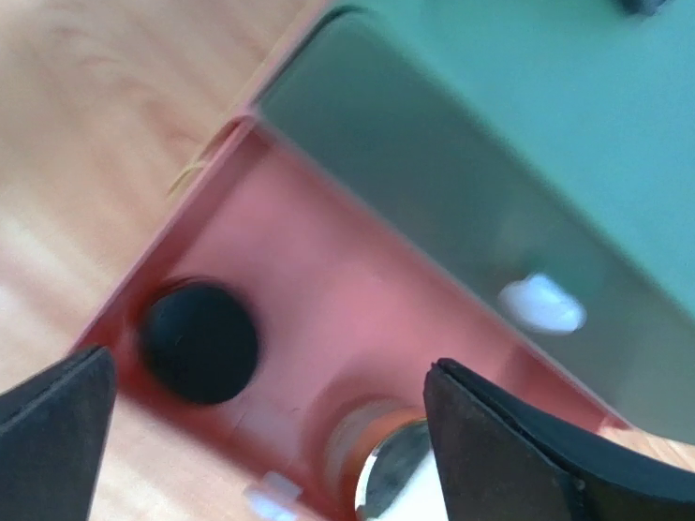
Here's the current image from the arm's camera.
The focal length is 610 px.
Query: Going to the gold-rimmed round compact after the black jar, would the gripper head right or left?
Result: right
Query: From the camera's viewpoint, should the gold-rimmed round compact be moved left or right to close the sideways gap to the black jar?
Result: left
